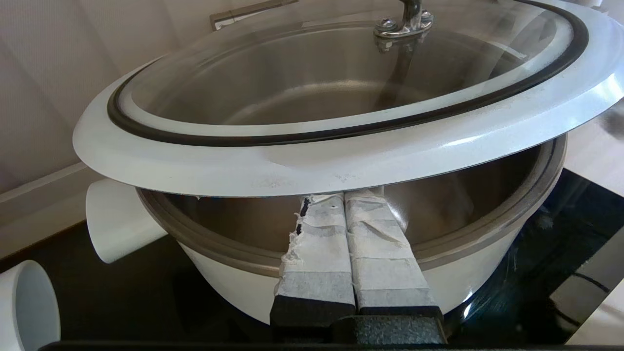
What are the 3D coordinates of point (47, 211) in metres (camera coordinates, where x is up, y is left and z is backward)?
(-0.038, 0.321, -0.378)

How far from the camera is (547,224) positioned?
0.300 metres

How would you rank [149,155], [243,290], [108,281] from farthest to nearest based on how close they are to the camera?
[108,281]
[243,290]
[149,155]

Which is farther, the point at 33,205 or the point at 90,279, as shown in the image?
the point at 33,205

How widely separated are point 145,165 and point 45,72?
32.9 centimetres

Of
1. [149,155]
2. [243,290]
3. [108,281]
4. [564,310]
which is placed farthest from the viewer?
[108,281]

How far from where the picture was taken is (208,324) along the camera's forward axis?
0.839 ft

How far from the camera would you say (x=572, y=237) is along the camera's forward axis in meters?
0.290

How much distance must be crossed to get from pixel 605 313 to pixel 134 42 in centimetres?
52.2

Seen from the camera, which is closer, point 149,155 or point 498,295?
point 149,155

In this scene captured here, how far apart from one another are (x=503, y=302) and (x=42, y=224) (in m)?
0.488

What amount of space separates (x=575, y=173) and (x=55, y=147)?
598 millimetres

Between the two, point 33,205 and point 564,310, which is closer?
point 564,310

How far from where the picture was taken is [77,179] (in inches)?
15.55

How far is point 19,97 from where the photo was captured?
1.101 ft

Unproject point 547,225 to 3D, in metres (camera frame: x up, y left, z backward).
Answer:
(-0.043, -0.224, -0.300)

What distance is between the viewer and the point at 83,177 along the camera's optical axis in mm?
398

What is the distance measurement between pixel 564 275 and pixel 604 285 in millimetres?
26

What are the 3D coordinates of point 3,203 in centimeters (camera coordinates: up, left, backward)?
(-2.7, 36.0, -36.5)

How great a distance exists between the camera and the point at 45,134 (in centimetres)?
36.7

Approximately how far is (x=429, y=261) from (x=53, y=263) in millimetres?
372

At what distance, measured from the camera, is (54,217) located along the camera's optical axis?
373 mm

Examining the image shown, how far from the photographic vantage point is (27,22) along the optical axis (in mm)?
307
